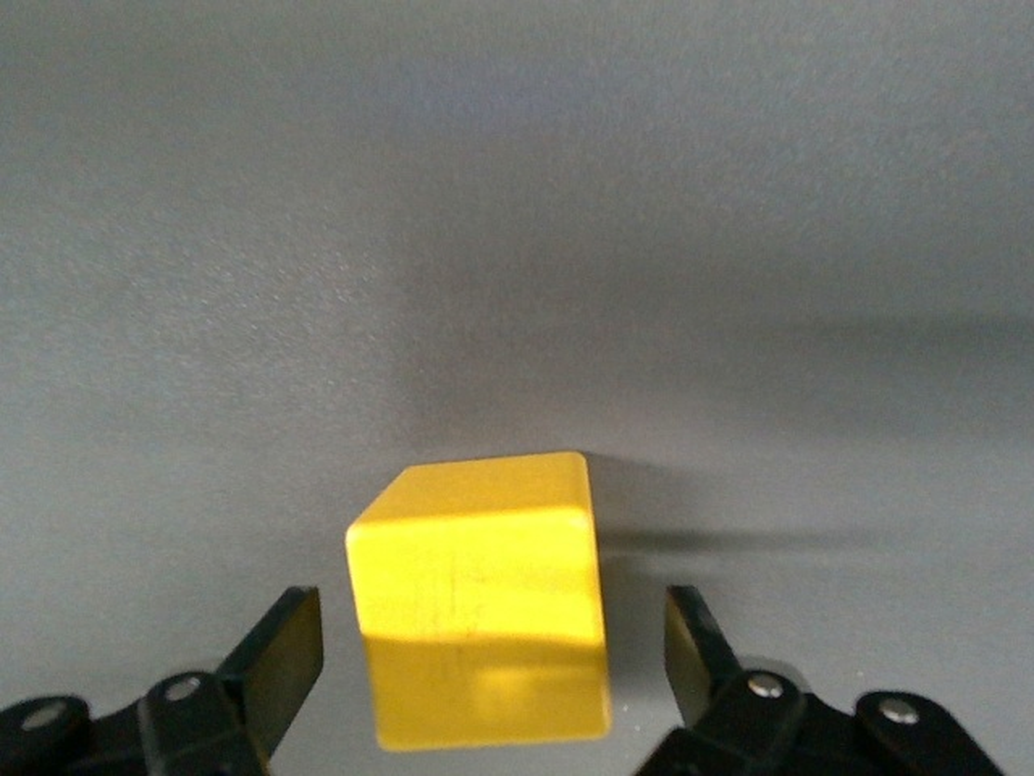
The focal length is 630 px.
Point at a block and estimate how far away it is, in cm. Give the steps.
Position in the image: (479, 565)
Edge pixels: (357, 616), (601, 593)
Apparent size = sqrt((601 - 357)^2 + (616 - 593)^2) = 245 px
True size ≈ 4.7 cm
Distance from the camera = focal length * true size / apparent size = 630 * 4.7 / 245 = 12.1 cm
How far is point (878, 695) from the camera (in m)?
0.102
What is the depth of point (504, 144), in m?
0.159
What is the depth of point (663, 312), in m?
0.163
